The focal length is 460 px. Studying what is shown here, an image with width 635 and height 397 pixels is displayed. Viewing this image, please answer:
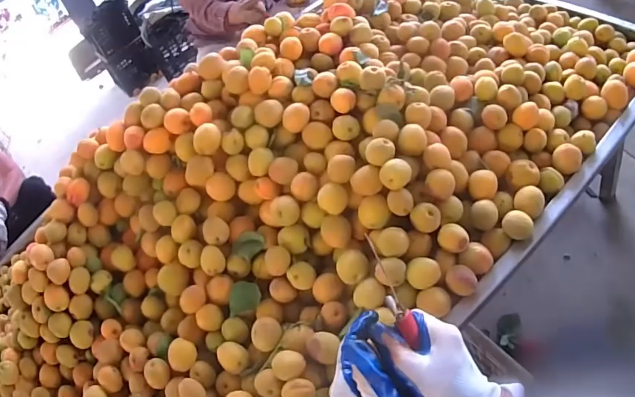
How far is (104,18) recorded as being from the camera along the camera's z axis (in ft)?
8.36

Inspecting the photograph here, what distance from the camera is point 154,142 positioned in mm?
712

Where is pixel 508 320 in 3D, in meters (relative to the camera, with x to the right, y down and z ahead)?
(0.434, 0.290, 0.958)

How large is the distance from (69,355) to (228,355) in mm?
324

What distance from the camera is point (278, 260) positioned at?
2.109 ft

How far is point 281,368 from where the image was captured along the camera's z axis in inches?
21.70

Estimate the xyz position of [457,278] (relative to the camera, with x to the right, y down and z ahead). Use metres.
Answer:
(0.182, 0.106, 0.569)

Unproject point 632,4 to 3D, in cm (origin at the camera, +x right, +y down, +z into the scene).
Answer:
(138.2, -87.6, 152.7)

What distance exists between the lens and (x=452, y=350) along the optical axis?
0.40 metres

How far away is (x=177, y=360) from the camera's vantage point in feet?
2.00

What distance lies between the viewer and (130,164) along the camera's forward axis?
2.362ft

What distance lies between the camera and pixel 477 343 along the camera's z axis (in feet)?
2.36

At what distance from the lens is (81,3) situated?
2562mm
